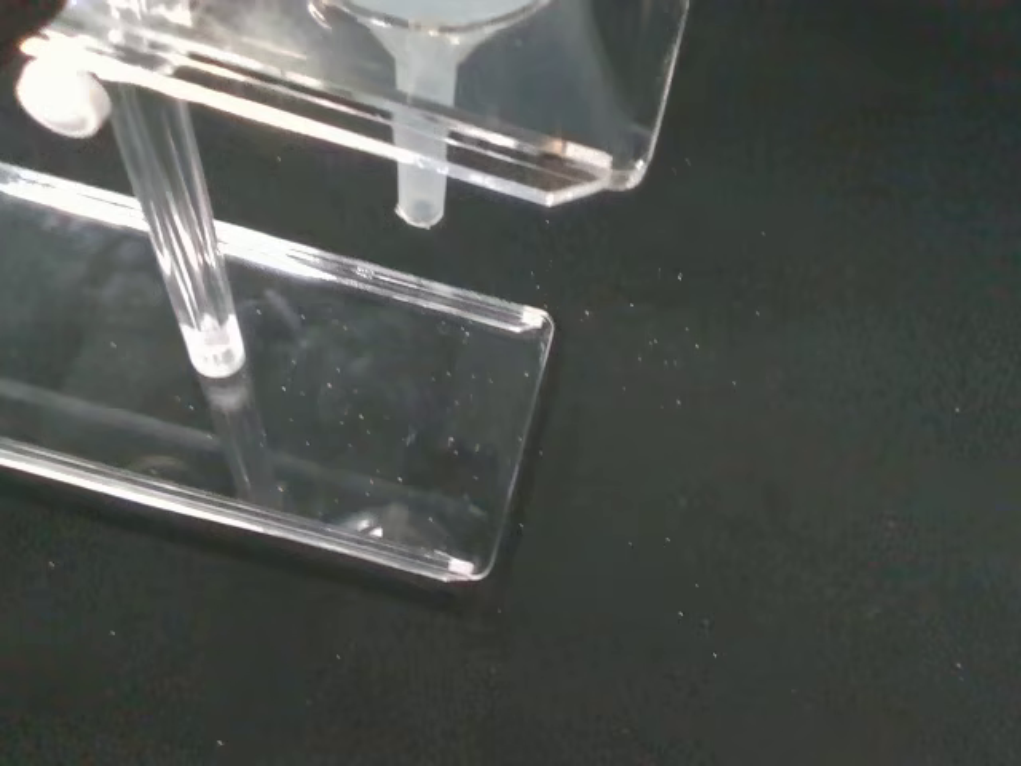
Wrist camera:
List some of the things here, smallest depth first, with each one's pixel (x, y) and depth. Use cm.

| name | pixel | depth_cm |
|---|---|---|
| translucent plastic funnel | [426, 40] | 14.0 |
| white plastic cap | [69, 102] | 16.3 |
| clear plastic test tube | [155, 138] | 21.0 |
| clear acrylic rack | [158, 353] | 30.5 |

